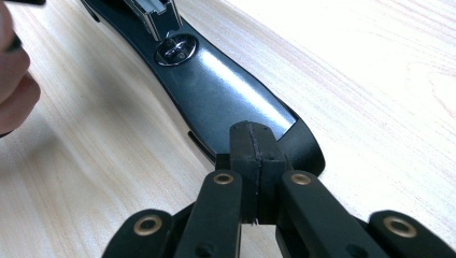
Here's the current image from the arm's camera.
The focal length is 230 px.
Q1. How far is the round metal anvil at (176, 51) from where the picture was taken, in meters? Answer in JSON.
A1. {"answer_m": 0.142}

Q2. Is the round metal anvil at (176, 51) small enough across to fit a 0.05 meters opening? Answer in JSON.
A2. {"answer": true}

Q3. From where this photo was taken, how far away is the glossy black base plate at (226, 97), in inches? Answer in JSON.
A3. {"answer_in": 4.9}

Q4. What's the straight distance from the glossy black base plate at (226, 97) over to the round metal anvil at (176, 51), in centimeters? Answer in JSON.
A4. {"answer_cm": 4.6}

